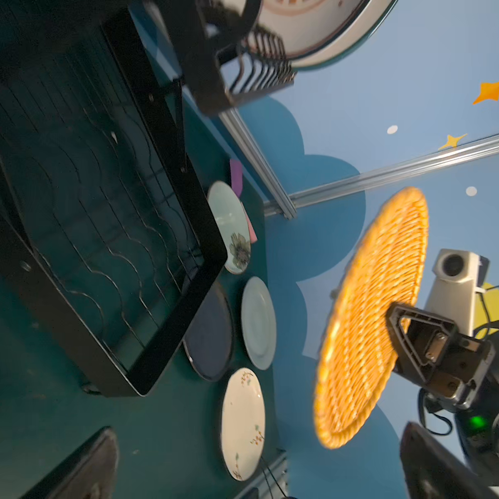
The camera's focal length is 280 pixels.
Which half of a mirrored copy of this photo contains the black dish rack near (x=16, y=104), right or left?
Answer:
right
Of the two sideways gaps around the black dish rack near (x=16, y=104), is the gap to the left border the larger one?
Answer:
no
